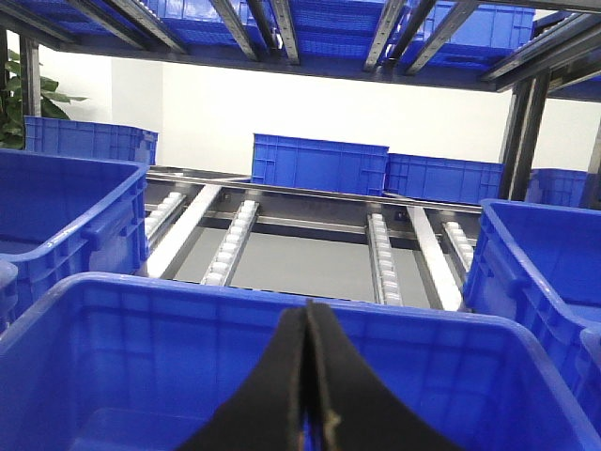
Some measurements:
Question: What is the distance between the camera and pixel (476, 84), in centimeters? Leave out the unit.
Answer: 167.7

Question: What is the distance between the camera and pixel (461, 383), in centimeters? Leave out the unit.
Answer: 43.4

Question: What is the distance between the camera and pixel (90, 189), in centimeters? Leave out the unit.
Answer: 72.3

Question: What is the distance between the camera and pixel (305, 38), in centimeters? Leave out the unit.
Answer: 147.1

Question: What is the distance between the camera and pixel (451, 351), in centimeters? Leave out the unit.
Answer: 42.1

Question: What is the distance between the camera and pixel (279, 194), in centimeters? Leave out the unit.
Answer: 102.0

